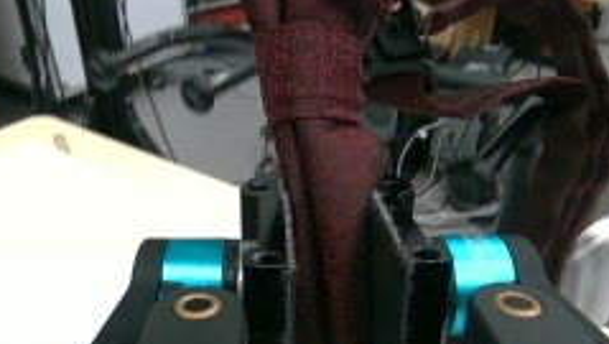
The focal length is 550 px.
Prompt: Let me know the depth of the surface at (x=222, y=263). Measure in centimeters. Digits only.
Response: 8.5

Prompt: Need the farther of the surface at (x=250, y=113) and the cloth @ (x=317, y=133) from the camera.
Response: surface at (x=250, y=113)

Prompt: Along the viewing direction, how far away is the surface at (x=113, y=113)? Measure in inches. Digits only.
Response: 52.9

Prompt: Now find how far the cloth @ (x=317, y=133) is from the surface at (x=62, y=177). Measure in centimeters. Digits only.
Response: 45.5

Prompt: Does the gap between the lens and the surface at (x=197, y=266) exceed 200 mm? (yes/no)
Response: No

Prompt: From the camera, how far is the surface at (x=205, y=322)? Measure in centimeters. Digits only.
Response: 6.6

